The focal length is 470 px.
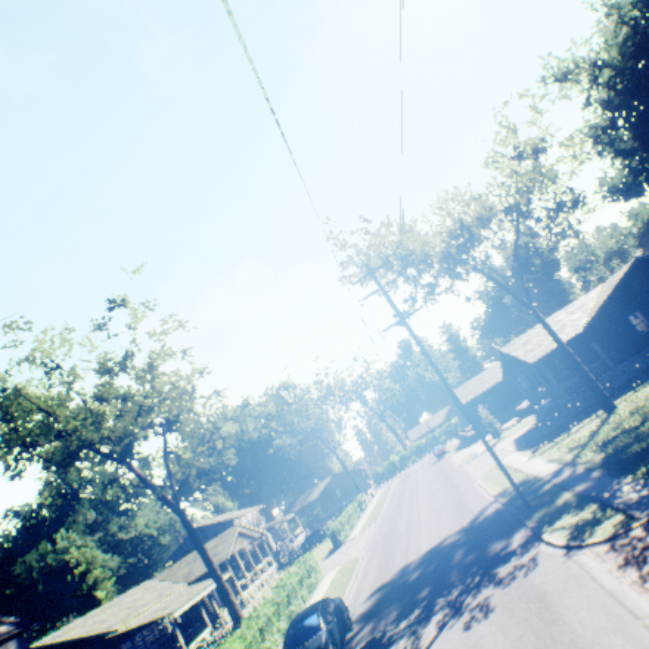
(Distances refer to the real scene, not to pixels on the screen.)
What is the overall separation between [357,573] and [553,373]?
30.6 m

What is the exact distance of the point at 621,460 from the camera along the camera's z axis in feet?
53.3

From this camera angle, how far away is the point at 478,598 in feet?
43.7

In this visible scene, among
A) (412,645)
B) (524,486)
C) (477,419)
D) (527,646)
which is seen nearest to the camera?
(527,646)

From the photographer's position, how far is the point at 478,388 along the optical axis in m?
60.8

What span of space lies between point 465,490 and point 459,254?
15687 mm

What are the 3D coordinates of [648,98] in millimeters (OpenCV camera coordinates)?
(26679, -18562, 36516)

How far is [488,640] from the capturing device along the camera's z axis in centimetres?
1072

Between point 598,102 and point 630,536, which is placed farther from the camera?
point 598,102

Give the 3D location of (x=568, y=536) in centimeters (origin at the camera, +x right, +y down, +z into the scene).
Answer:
(705, 607, 1309)

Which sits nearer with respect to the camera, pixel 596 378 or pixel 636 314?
pixel 596 378

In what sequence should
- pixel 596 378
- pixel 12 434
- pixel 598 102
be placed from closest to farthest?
pixel 12 434 < pixel 596 378 < pixel 598 102

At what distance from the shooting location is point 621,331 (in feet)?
106

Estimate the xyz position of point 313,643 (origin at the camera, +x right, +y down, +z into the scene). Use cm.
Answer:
(-27, 1021, 1528)

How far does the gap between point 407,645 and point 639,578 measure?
705cm

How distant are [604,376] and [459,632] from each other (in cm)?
2578

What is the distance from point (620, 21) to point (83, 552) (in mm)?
82468

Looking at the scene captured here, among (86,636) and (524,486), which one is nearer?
(524,486)

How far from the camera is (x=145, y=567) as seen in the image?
75162 mm

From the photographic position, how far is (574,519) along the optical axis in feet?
45.7

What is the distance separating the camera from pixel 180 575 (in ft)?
151

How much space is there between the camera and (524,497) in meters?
17.9

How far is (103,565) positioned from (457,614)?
70.4m
